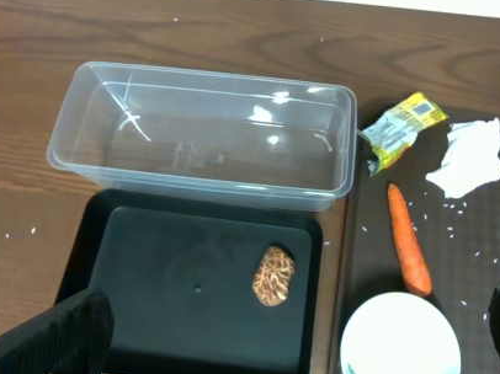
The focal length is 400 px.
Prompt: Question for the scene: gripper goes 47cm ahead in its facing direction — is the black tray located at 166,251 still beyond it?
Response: No

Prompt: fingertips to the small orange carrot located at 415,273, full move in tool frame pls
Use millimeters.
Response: Right 127mm; down 234mm; forward 279mm

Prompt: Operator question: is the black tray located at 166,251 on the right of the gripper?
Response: No

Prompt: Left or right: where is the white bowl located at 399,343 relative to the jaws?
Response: Right

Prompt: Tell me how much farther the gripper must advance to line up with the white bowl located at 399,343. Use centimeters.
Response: 22.8cm

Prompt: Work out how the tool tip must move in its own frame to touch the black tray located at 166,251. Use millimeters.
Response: Left 159mm; down 226mm; forward 307mm

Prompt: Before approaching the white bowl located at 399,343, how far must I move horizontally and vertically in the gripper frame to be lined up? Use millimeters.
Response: Right 105mm; down 287mm

